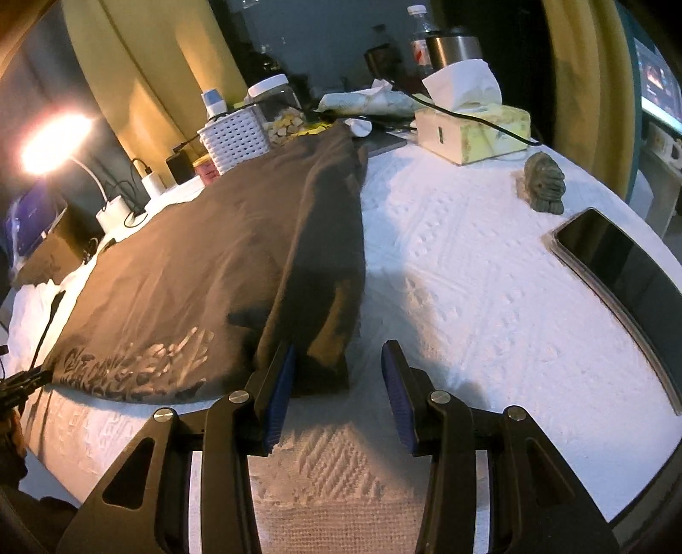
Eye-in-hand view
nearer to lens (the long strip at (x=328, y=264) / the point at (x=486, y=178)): long strip at (x=328, y=264)
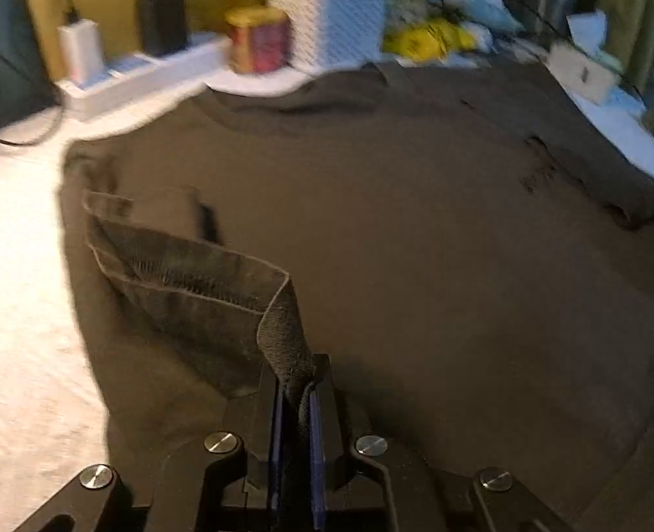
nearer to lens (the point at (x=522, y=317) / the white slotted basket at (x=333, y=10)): point at (x=522, y=317)
